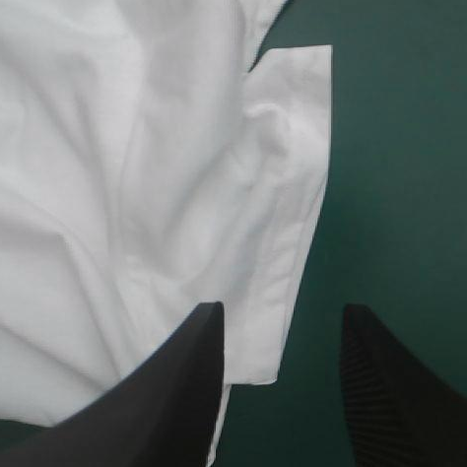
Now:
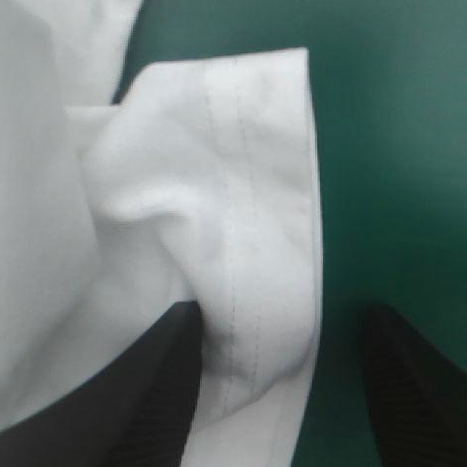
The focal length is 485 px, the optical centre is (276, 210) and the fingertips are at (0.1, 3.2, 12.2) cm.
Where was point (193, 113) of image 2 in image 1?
[285, 67]
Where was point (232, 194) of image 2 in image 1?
[294, 108]
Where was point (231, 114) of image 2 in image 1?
[300, 68]
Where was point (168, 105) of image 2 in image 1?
[280, 65]
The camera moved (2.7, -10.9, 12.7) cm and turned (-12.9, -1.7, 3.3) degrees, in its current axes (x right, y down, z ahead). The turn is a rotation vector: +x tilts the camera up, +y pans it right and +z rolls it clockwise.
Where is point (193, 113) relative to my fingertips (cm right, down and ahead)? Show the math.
Match in image 1: (285, 67)
Lens distortion: small
With the camera's turn undone = (285, 67) rotated by (12.9, 1.7, -3.3) degrees = (289, -63)
Shift in y = -63 - 113 = -176 px
Pixels from centre = -63 - 210 = -273 px
Depth = (focal length * move down - pixels from centre * move ahead) / shift = (485 * (-10.9) - (-273) * 12.7) / (-176) = (-5286.5 - (-3467.1)) / (-176) = -1819.4 / (-176) = 10.3 cm
Right of the camera = (x - centre x) * depth / focal length = (193 - 276) * 10.3 / 485 = -1.8 cm
Down from the camera = (y - centre y) * depth / focal length = (113 - 210) * 10.3 / 485 = -2.1 cm
Offset = (right, down, depth) - fingertips = (-1.8, -2.1, 10.3) - (0.1, 3.2, 12.2) = (-1.9, -5.3, -1.9) cm
Between the fingers? no
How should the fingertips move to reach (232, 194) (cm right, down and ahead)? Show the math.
Match in image 1: (294, 108)
Lens distortion: small
With the camera's turn undone = (294, 108) rotated by (12.9, 1.7, -3.3) degrees = (301, -15)
Shift in y = -15 - 194 = -209 px
Pixels from centre = -15 - 210 = -225 px
Depth = (focal length * move down - pixels from centre * move ahead) / shift = (485 * (-10.9) - (-225) * 12.7) / (-209) = (-5286.5 - (-2857.5)) / (-209) = -2429 / (-209) = 11.6 cm
Right of the camera = (x - centre x) * depth / focal length = (232 - 276) * 11.6 / 485 = -1.1 cm
Down from the camera = (y - centre y) * depth / focal length = (194 - 210) * 11.6 / 485 = -0.4 cm
Offset = (right, down, depth) - fingertips = (-1.1, -0.4, 11.6) - (0.1, 3.2, 12.2) = (-1.2, -3.6, -0.6) cm
Between the fingers? no
